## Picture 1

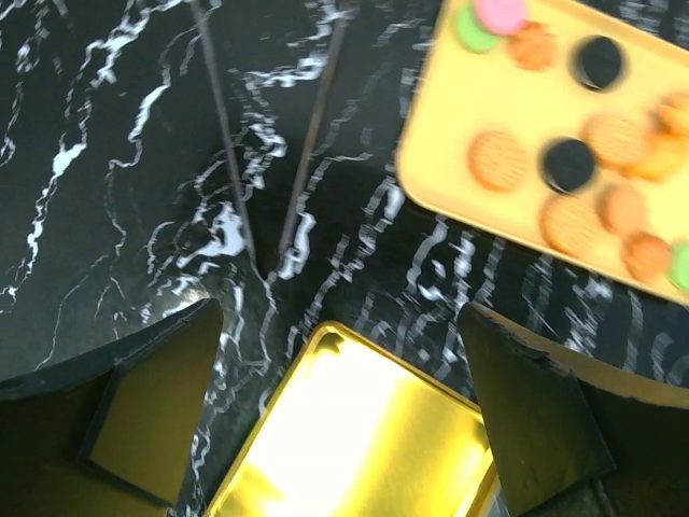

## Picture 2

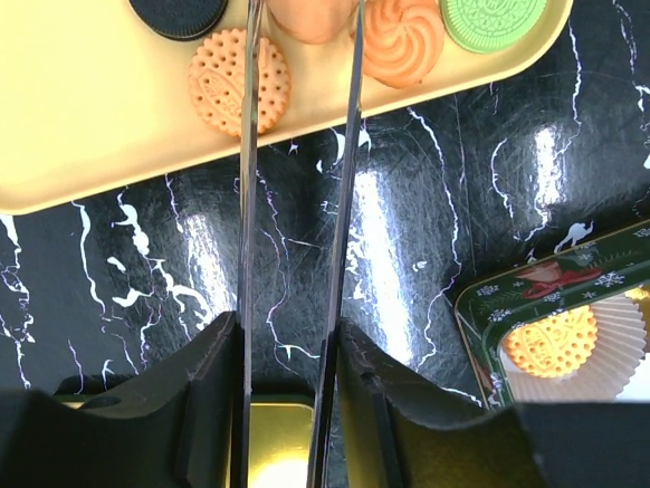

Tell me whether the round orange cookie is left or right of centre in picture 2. Right
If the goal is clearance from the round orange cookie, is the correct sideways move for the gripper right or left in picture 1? Left
